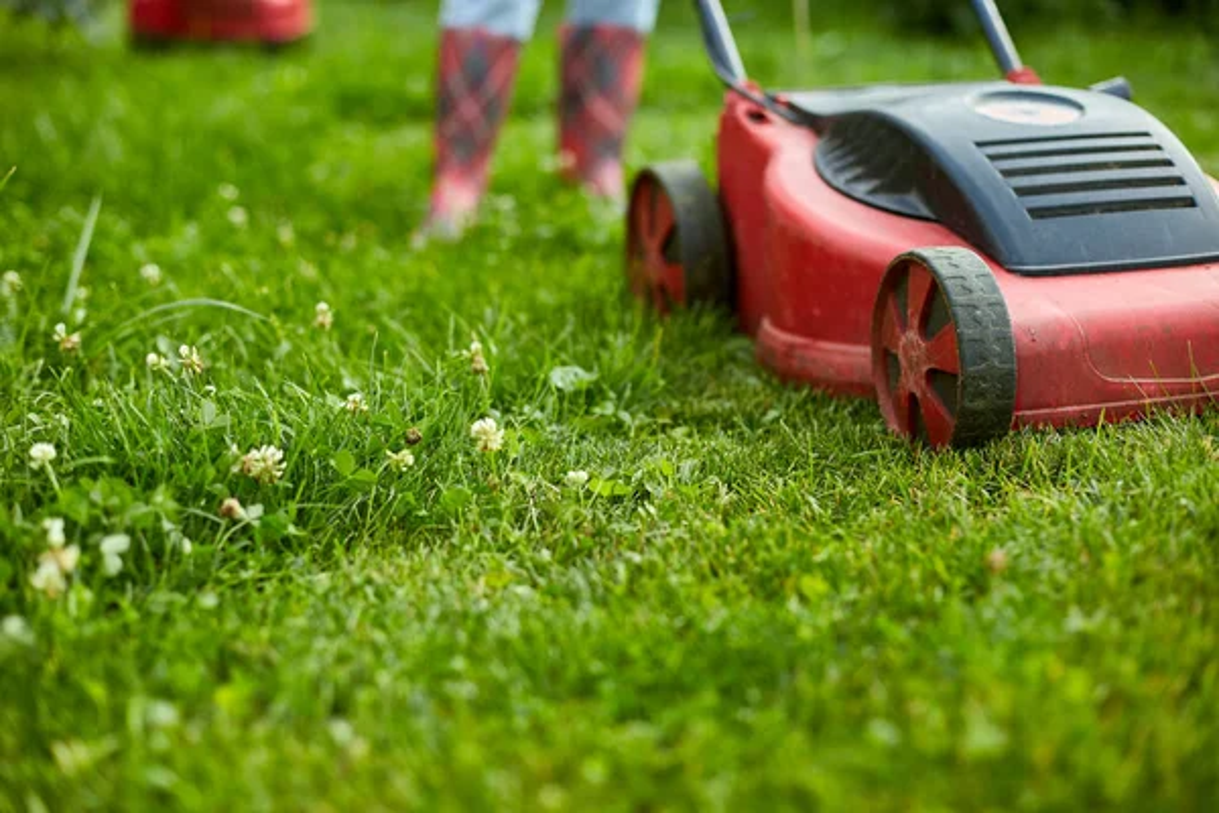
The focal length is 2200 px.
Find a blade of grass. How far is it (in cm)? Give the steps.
Position in the image: (82, 255)
Opposite edges: (63, 314), (98, 196)
Apparent size = √((98 − 63)² + (314 − 196)²) = 123 px
Real size ≈ 11.9 cm
Distance from the camera = focal length × real size / apparent size = 2200 × 11.9 / 123 = 212.8 cm
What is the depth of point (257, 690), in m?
1.533
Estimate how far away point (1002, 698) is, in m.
1.432
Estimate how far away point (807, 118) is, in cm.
219.6
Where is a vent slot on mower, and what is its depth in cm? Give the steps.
Position in the image: (1089, 173)
Opposite edges: (990, 161), (1187, 181)
Apparent size = √((1187 − 990)² + (181 − 161)²) = 198 px
Real size ≈ 17.3 cm
Distance from the camera = focal length × real size / apparent size = 2200 × 17.3 / 198 = 192.2 cm
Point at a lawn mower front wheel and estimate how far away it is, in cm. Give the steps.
Position in the image: (943, 350)
Opposite edges: (931, 248), (955, 446)
Apparent size = √((955 − 931)² + (446 − 248)²) = 199 px
Real size ≈ 16.3 cm
Distance from the camera = focal length × real size / apparent size = 2200 × 16.3 / 199 = 180.2 cm
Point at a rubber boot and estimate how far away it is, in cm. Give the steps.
Position in the image: (468, 122)
Opposite edges: (447, 238), (484, 31)
Apparent size = √((484 − 447)² + (238 − 31)²) = 210 px
Real size ≈ 26.0 cm
Distance from the camera = focal length × real size / apparent size = 2200 × 26.0 / 210 = 272.4 cm
